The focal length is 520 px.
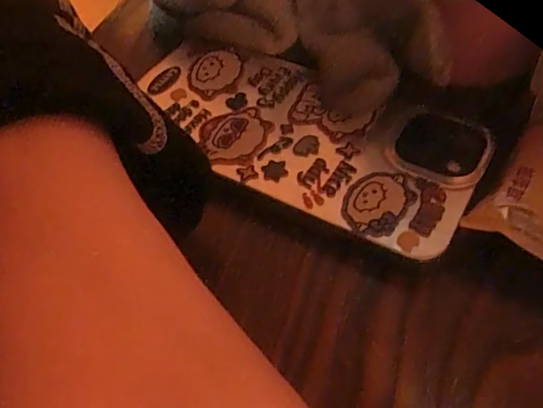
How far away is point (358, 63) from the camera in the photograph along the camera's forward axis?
0.647 feet

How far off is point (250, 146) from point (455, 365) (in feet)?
0.34

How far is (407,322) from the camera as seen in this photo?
0.16 m

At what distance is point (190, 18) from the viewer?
0.24m

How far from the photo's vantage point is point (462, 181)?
182mm

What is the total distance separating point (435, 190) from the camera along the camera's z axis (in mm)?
179

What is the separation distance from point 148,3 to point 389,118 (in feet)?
0.46

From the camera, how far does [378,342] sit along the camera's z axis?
158 mm

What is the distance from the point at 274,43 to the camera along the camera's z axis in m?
0.23

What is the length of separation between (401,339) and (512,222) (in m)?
0.05

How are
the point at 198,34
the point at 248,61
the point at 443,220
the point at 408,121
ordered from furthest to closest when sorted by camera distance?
the point at 198,34, the point at 248,61, the point at 408,121, the point at 443,220

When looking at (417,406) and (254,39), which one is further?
(254,39)

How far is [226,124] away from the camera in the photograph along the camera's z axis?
0.668ft

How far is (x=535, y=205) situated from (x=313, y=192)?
0.07 metres

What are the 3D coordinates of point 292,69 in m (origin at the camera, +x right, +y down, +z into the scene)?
(0.009, -0.057, 0.220)

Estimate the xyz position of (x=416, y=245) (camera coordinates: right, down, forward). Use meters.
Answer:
(0.047, 0.013, 0.167)

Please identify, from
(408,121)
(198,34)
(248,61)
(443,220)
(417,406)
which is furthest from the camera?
(198,34)

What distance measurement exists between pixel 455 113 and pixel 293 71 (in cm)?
6.9

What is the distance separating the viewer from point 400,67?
196 mm

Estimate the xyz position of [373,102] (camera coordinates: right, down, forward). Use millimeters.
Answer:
(38, -38, 196)

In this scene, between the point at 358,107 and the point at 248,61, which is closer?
the point at 358,107

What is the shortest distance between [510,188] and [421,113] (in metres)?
0.05

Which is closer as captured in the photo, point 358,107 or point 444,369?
point 444,369
